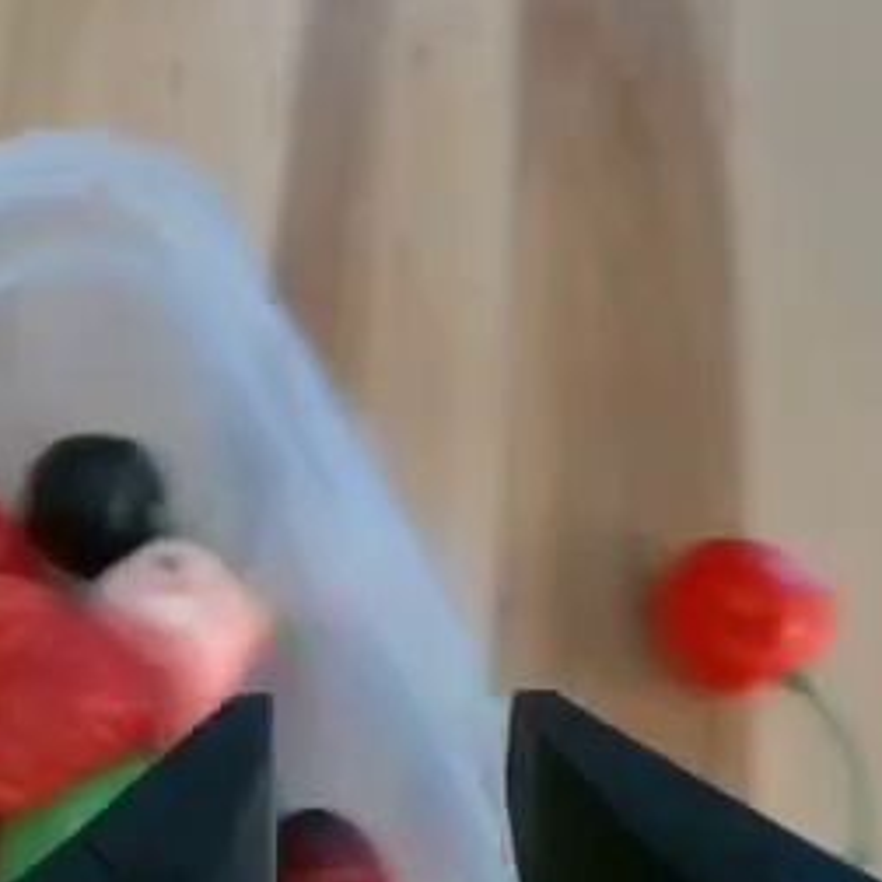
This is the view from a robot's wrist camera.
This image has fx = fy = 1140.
Q1. Not the length, the width: how wide is the dark berry located at 92,488?
A1. About 0.9 in, judging by the image.

Q2. Find the distance between the dark berry located at 92,488 and the camera.
A2. 6.6 in from the camera.

